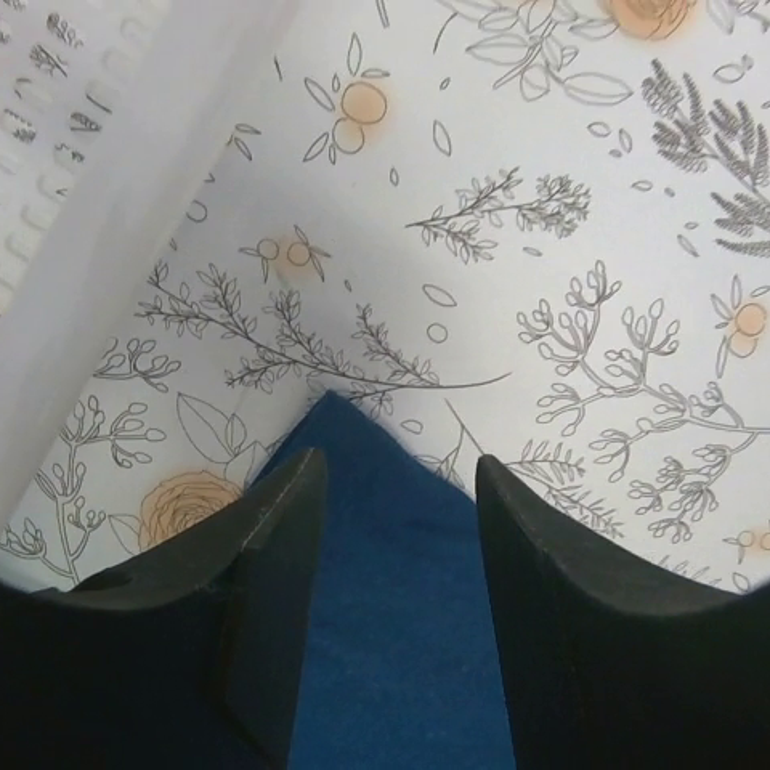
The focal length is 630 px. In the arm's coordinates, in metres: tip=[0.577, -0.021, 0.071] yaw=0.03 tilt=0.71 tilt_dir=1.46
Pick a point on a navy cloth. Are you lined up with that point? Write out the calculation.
Navy cloth: pixel (401, 690)
Going straight down, the gripper lands at: (378, 420)
Gap right in the picture ≈ 0.008 m
Gap up in the picture ≈ -0.098 m
Picture right, in the arm's axes = (cos(yaw), sin(yaw)) = (cos(0.03), sin(0.03)) = (1.000, 0.030)
Picture up, in the arm's axes = (-sin(yaw), cos(yaw)) = (-0.030, 1.000)
Move = gap right × picture right + gap up × picture up = 0.008 × (1.000, 0.030) + (-0.098) × (-0.030, 1.000) = (0.011, -0.098) m
New position = tip + move = (0.577, -0.021) + (0.011, -0.098) = (0.588, -0.119) m
Distance to move = √(0.011² + (-0.098)²) = 0.099 m
Lined up (within 0.02 m)? 0.099 ≥ 0.02, so no
